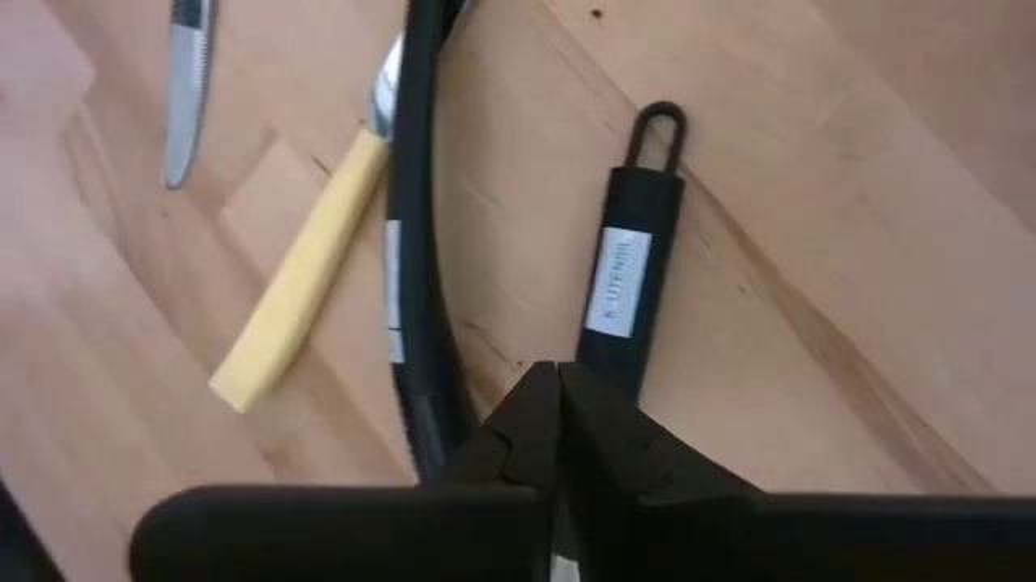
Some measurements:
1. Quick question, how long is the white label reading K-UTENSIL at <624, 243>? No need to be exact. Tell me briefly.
I'd put the white label reading K-UTENSIL at <624, 243> at 3 cm.
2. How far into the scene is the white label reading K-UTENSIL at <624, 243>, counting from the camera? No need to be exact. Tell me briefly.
About 13 cm.
